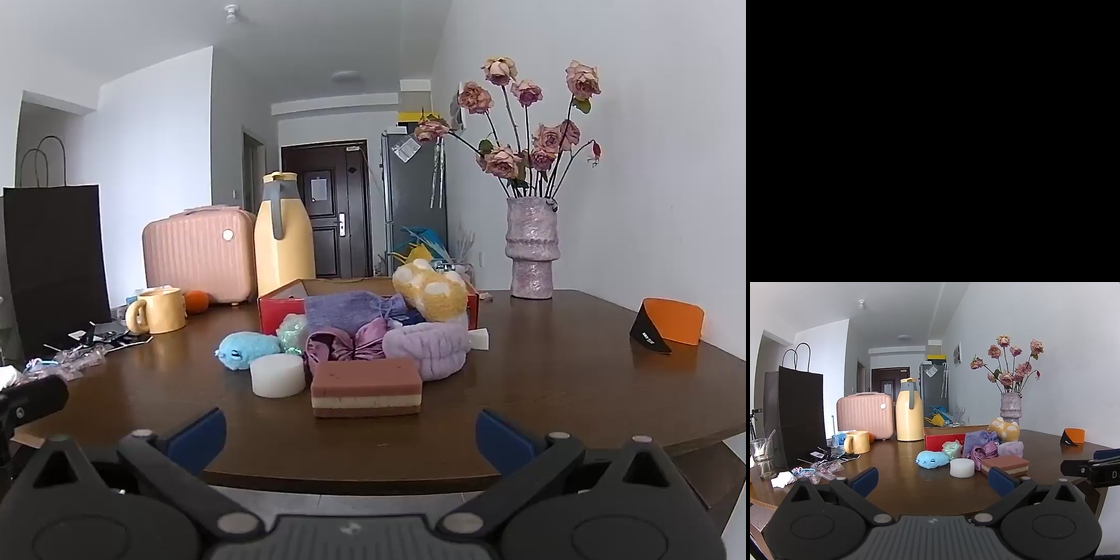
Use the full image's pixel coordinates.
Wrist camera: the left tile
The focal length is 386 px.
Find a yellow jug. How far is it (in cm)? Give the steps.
Pixel: (284, 245)
Opposite edges: (254, 236), (313, 231)
Size in the image = √((313 − 254)² + (236 − 231)²) = 59 px
Real size ≈ 13.8 cm
Distance = focal length × real size ÷ size in the image = 386 × 13.8 ÷ 59 = 90.3 cm
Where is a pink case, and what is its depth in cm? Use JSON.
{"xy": [200, 255], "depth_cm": 89.4}
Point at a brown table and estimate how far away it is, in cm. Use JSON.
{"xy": [610, 340], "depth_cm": 50.3}
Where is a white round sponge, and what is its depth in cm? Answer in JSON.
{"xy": [278, 377], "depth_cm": 39.1}
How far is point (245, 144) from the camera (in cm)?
385.6
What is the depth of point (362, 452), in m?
0.288
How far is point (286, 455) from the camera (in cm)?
28.7
